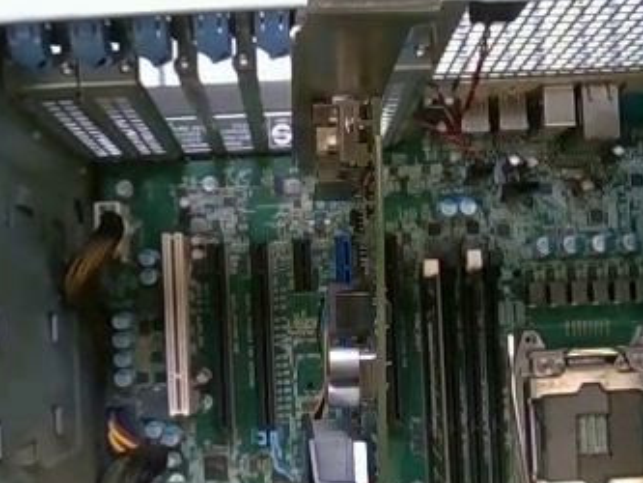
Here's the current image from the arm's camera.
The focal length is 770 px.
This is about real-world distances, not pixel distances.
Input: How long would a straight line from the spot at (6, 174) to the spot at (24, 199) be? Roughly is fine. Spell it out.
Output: Two centimetres.
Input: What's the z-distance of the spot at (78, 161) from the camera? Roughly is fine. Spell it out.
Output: Thirty-five centimetres.
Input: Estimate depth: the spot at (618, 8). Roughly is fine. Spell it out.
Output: Twenty-eight centimetres.
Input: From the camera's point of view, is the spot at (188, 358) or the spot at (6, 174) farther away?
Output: The spot at (188, 358).
